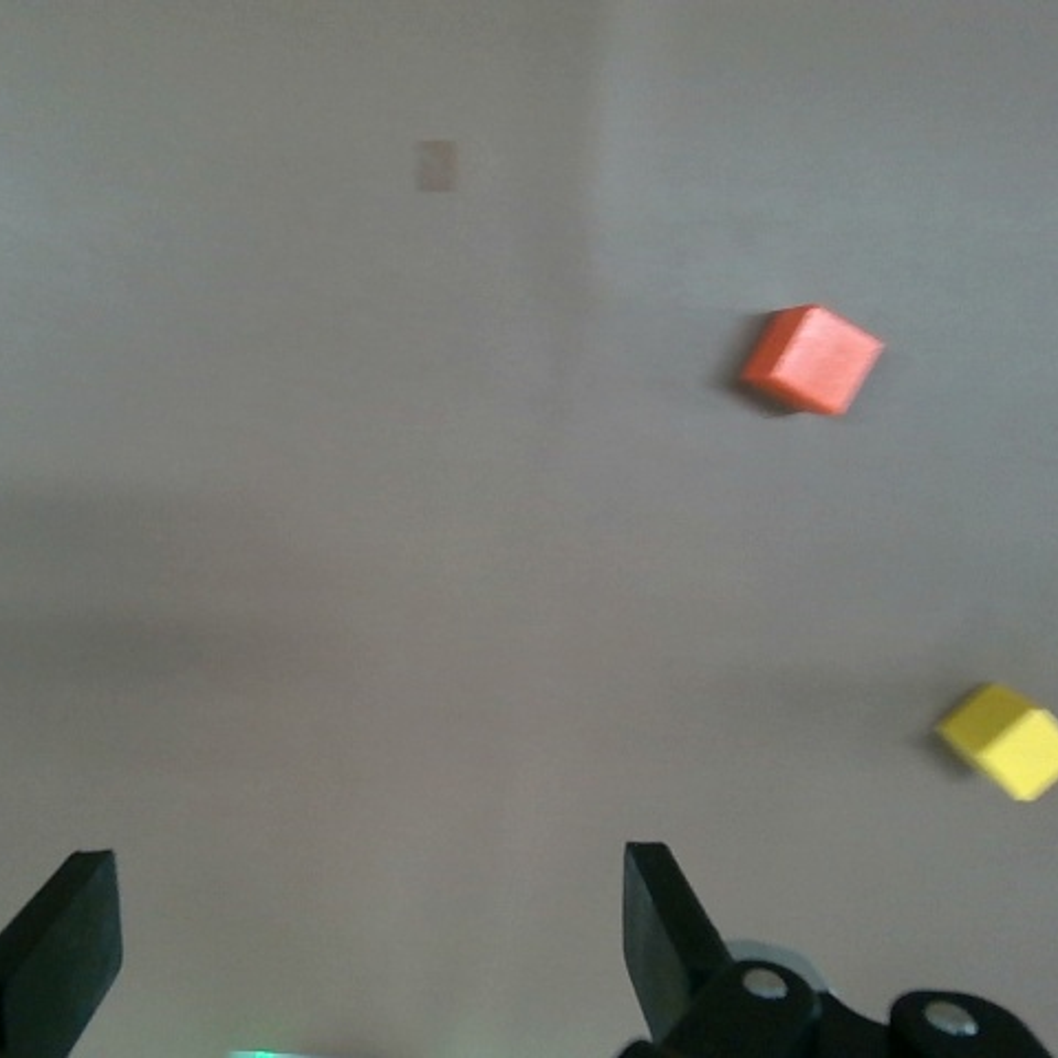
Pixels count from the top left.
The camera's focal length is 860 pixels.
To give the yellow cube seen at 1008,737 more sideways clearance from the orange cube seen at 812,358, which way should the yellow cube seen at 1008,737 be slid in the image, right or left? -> right
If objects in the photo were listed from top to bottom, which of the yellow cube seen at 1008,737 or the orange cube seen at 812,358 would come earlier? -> the orange cube
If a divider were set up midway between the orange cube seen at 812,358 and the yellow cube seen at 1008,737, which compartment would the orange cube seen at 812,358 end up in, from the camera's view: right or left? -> left
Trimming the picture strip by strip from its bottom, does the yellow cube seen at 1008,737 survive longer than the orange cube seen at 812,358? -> no
